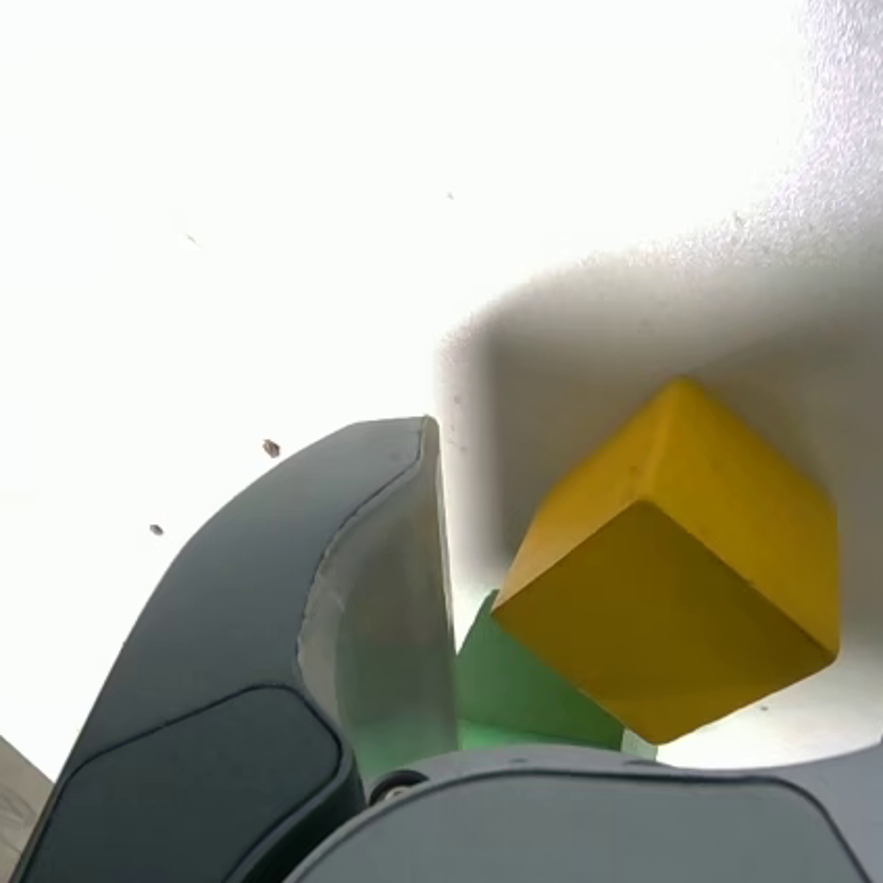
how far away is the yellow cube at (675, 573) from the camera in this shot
approximately 12.4 cm

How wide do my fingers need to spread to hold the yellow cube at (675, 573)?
approximately 5.7 cm

